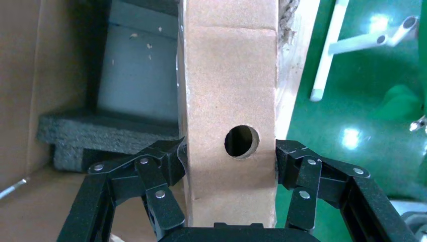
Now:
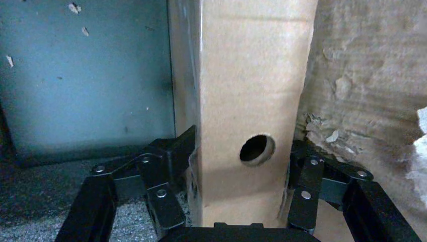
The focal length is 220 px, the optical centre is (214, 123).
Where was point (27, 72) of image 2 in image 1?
[117, 69]
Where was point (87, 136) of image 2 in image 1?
[132, 108]
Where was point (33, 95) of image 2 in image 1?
[116, 80]
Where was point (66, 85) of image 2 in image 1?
[132, 79]
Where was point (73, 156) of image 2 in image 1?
[121, 117]
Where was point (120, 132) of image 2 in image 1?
[149, 111]
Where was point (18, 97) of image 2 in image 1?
[109, 79]
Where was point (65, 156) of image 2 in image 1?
[117, 115]
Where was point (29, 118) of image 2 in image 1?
[109, 90]
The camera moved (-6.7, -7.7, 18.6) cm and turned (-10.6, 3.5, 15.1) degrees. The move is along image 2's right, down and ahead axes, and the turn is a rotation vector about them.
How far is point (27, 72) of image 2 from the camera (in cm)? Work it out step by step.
Match in image 1: (117, 69)
Lens distortion: small
Corrected for the turn = (117, 69) rotated by (10.6, -3.5, -15.1) degrees = (77, 54)
Disparity in x = 77 - 27 = 50 px
Pixels from centre = 77 - 214 = -137 px
Depth = (focal length * move right - pixels from centre * move ahead) / disparity = (220 * (-6.7) - (-137) * 18.6) / 50 = (-1474 - (-2548.2)) / 50 = 1074.2 / 50 = 21.5 cm
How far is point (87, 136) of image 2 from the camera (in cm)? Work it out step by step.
Match in image 1: (132, 108)
Lens distortion: small
Corrected for the turn = (132, 108) rotated by (10.6, -3.5, -15.1) degrees = (108, 91)
Disparity in y = 91 - 136 = -45 px
Pixels from centre = 91 - 123 = -32 px
Depth = (focal length * move down - pixels from centre * move ahead) / disparity = (220 * (-7.7) - (-32) * 18.6) / (-45) = (-1694 - (-595.2)) / (-45) = -1098.8 / (-45) = 24.4 cm
